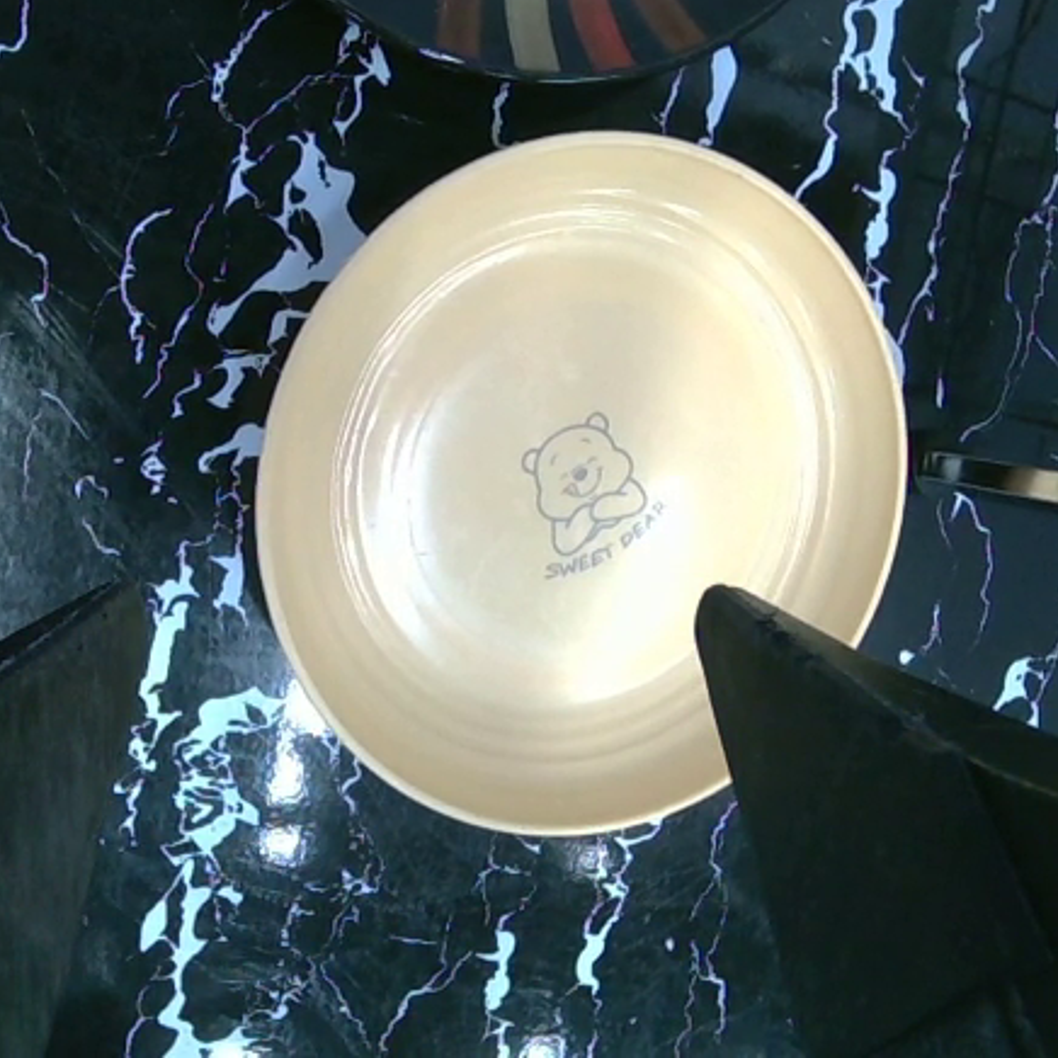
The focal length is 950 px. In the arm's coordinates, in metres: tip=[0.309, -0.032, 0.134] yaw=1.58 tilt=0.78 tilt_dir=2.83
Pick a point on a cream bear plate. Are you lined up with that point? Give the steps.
Cream bear plate: pixel (590, 391)
Going straight down, the gripper lands at: (311, 503)
Offset right in the picture ≈ 0.085 m
Offset up in the picture ≈ 0.029 m
Picture right, in the arm's axes = (cos(yaw), sin(yaw)) = (cos(1.58), sin(1.58)) = (-0.009, 1.000)
Picture up, in the arm's axes = (-sin(yaw), cos(yaw)) = (-1.000, -0.009)
Move = offset right × picture right + offset up × picture up = 0.085 × (-0.009, 1.000) + 0.029 × (-1.000, -0.009) = (-0.030, 0.085) m
Goal = tip + move = (0.309, -0.032) + (-0.030, 0.085) = (0.279, 0.053) m
Distance to move = √((-0.030)² + 0.085²) = 0.090 m
Lined up (within 0.02 m)? 0.090 ≥ 0.02, so no
